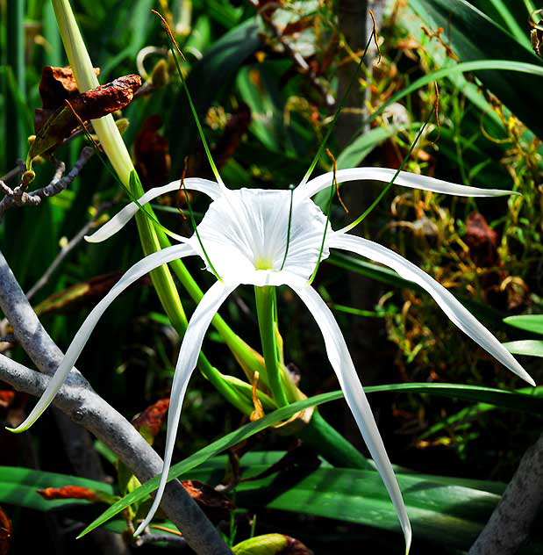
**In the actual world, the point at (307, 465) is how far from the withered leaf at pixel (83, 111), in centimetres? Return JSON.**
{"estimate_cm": 20.9}

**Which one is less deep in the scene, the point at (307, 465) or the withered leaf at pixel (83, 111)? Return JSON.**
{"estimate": "withered leaf at pixel (83, 111)"}

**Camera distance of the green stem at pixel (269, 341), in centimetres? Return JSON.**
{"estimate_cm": 41.5}

